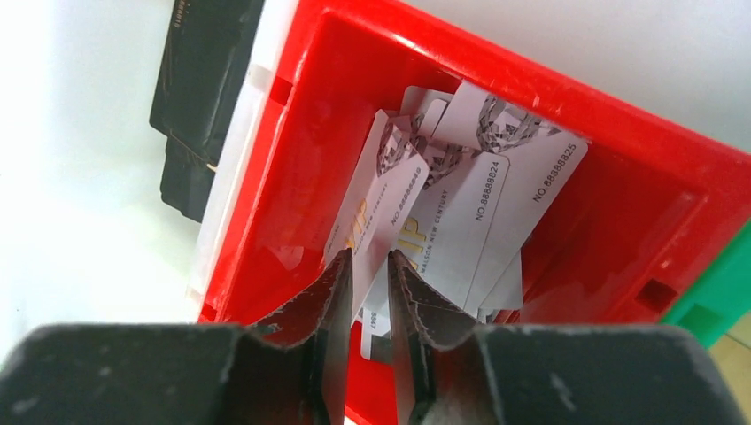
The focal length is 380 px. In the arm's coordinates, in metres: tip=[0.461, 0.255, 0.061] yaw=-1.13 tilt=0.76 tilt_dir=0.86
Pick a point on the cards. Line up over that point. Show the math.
Cards: at (497, 195)
Where the gripper would land: (375, 252)
Offset right in the image ~ 0.044 m
Offset up in the image ~ 0.023 m
Image right, in the arm's axes = (cos(yaw), sin(yaw)) = (cos(-1.13), sin(-1.13)) = (0.427, -0.904)
Image up, in the arm's axes = (-sin(yaw), cos(yaw)) = (0.904, 0.427)
Move = offset right * image right + offset up * image up = 0.044 * (0.427, -0.904) + 0.023 * (0.904, 0.427) = (0.040, -0.030) m
Target = tip + move = (0.461, 0.255) + (0.040, -0.030) = (0.501, 0.225) m
Length of the move = sqrt(0.040**2 + (-0.030)**2) = 0.050 m
Already lined up (within 0.02 m)? 0.050 >= 0.02, so no
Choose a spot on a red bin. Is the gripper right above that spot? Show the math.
Red bin: at (620, 231)
Where the gripper would land: (375, 252)
Offset right in the image ~ 0.081 m
Offset up in the image ~ 0.019 m
Image right, in the arm's axes = (cos(yaw), sin(yaw)) = (cos(-1.13), sin(-1.13)) = (0.427, -0.904)
Image up, in the arm's axes = (-sin(yaw), cos(yaw)) = (0.904, 0.427)
Move = offset right * image right + offset up * image up = 0.081 * (0.427, -0.904) + 0.019 * (0.904, 0.427) = (0.052, -0.065) m
Target = tip + move = (0.461, 0.255) + (0.052, -0.065) = (0.513, 0.190) m
Length of the move = sqrt(0.052**2 + (-0.065)**2) = 0.083 m
Lined up (within 0.02 m)? 0.083 >= 0.02, so no
